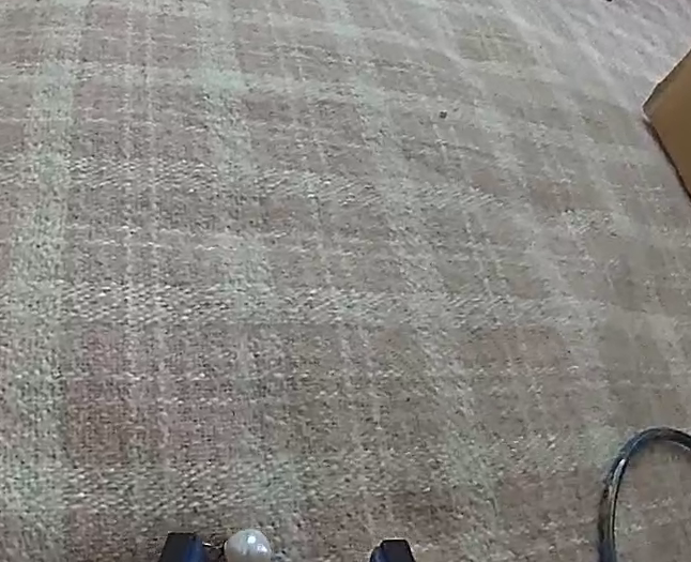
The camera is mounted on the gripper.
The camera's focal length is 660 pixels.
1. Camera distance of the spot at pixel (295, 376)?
It's 14.0 cm away.
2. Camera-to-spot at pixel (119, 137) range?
It's roughly 16.1 cm from the lens.
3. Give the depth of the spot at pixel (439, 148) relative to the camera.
20.5 cm.
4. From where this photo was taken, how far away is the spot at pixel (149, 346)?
Looks like 13.2 cm.
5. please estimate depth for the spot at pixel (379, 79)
Estimated at 21.6 cm.
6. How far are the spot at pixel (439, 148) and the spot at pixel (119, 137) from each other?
The distance is about 9.7 cm.
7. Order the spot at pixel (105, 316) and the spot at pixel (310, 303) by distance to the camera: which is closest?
the spot at pixel (105, 316)
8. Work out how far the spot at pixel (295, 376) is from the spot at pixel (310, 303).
Just about 2.0 cm.
